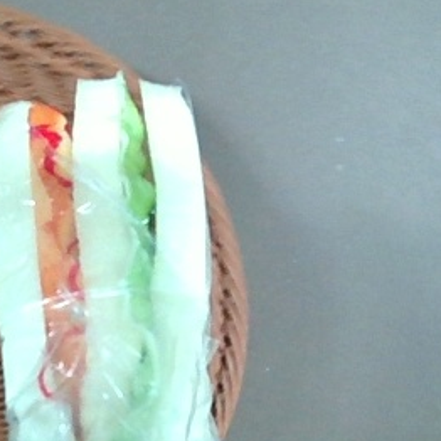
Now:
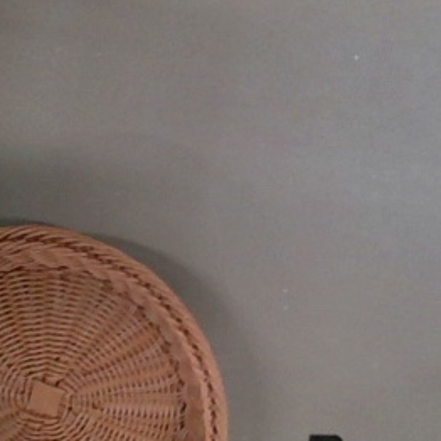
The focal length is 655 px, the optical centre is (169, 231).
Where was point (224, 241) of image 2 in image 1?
[250, 61]
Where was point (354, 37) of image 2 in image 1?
out of view
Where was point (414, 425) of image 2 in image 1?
out of view
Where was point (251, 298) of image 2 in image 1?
[288, 152]
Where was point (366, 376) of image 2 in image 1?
out of view
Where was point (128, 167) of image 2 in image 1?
out of view
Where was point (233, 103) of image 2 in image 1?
out of view
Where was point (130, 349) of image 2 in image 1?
hidden
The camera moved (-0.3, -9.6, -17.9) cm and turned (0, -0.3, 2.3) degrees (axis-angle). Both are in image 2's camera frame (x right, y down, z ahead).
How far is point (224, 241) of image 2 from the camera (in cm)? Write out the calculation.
In image 1: (250, 61)
Lens distortion: small
Corrected for the turn = (250, 61) rotated by (0, 0.3, -2.3) degrees = (247, 58)
Parallax in y = 58 - 241 = -183 px
Pixels from centre = 58 - 231 = -173 px
Depth = (focal length · move down - pixels from centre · move ahead) / parallax = (655 · (-9.6) - (-173) · (-17.9)) / (-183) = (-6288 - 3096.7) / (-183) = -9384.7 / (-183) = 51.3 cm
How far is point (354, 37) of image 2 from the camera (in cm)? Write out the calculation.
In image 1: out of view, so can't triangulate
Estimated depth ≈ 47.8 cm
